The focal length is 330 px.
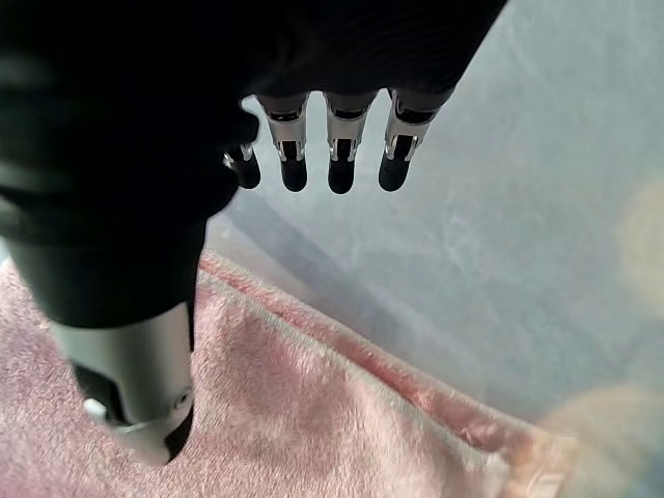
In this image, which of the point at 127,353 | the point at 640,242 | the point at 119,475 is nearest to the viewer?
the point at 127,353

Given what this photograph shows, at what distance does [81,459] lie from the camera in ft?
0.690

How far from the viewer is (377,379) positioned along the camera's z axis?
239mm

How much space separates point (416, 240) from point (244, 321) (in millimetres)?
144

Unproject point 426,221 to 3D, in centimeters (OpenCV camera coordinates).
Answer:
(8.5, -3.3, 25.1)

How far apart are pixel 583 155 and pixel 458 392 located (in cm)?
20.0

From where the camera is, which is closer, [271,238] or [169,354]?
[169,354]

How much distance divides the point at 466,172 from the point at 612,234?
117 millimetres

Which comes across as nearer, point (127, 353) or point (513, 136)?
point (127, 353)

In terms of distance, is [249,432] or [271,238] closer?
[249,432]

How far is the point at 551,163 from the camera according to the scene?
243 mm

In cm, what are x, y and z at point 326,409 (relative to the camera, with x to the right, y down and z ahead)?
(0.8, 10.3, 23.2)

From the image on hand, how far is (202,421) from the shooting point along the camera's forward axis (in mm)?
218

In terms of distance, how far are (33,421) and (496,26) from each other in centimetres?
42.5

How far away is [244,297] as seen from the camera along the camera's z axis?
245mm

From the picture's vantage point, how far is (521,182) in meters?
0.245

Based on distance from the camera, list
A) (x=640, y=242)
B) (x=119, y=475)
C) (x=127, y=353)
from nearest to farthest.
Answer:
(x=127, y=353) < (x=119, y=475) < (x=640, y=242)

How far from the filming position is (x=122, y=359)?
0.224ft

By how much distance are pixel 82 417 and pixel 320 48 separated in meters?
0.254

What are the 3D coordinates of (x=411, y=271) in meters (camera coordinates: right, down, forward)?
(0.074, 0.005, 0.253)

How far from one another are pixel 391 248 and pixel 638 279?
0.185m

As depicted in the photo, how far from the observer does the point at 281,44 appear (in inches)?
2.51

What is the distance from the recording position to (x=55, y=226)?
5.1 centimetres
